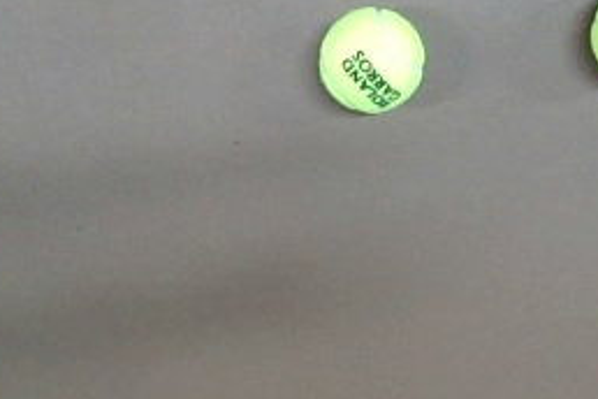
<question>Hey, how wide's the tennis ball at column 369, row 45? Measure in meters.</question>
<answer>The width of the tennis ball at column 369, row 45 is 0.065 m.</answer>
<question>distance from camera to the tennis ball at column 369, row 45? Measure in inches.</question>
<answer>The tennis ball at column 369, row 45 is at a depth of 22.1 in.</answer>
